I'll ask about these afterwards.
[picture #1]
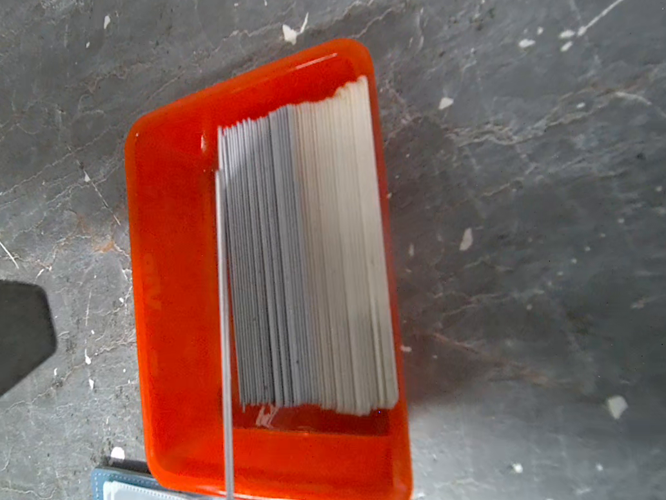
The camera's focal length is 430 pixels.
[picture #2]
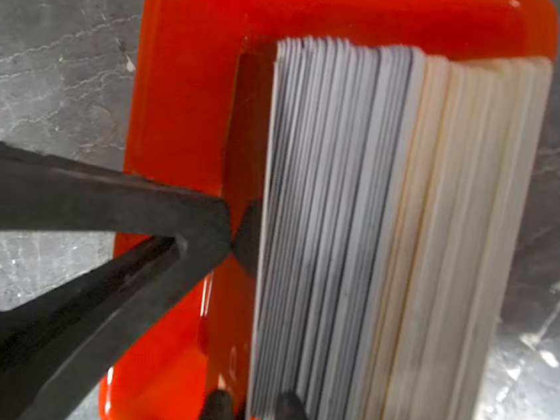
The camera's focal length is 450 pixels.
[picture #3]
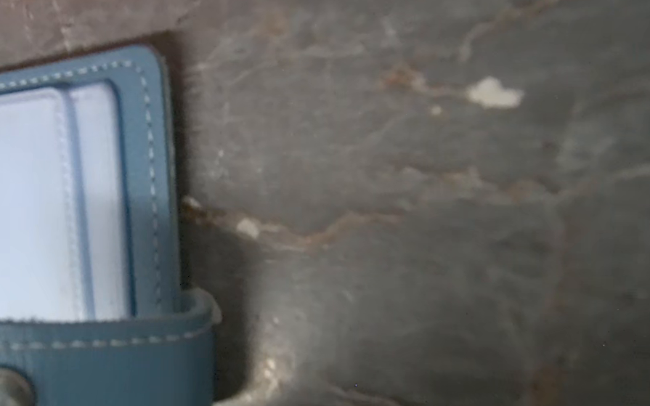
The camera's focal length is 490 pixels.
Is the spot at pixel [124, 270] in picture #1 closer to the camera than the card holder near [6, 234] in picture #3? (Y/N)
N.
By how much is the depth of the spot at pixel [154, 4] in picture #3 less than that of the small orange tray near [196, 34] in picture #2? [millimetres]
37 mm.
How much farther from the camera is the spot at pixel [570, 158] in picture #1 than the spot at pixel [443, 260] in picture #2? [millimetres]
66 mm.
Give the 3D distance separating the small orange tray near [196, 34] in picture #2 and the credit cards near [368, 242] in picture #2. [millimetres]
Approx. 74 mm.
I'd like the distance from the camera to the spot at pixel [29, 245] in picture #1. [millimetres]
Approx. 230 mm.
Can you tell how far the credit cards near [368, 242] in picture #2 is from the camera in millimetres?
Approx. 95 mm.
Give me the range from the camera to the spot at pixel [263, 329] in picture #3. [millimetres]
Approx. 86 mm.
